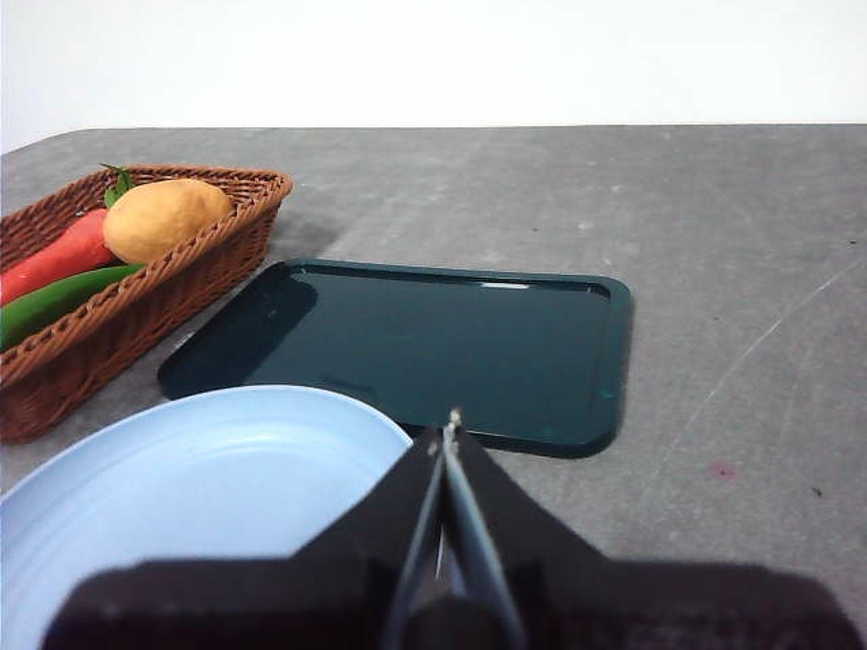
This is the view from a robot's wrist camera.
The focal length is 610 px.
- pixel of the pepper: (62, 297)
